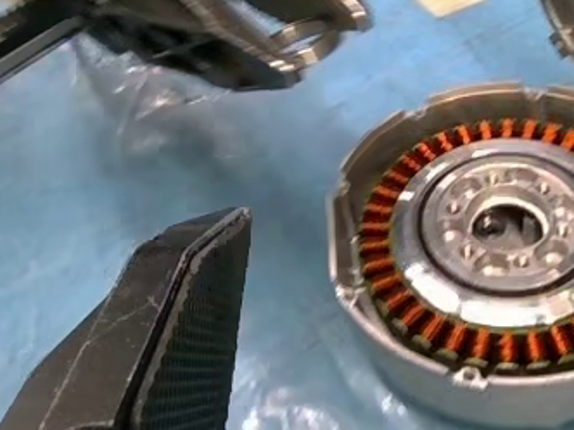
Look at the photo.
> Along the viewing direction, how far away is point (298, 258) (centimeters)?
19.3 centimeters.
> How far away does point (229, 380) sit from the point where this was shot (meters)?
0.096 meters.
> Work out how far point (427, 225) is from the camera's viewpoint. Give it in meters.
0.166 meters.
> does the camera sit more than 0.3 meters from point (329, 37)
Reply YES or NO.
NO.
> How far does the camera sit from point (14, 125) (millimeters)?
268 millimeters.
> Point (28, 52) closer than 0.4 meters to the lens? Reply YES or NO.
YES.
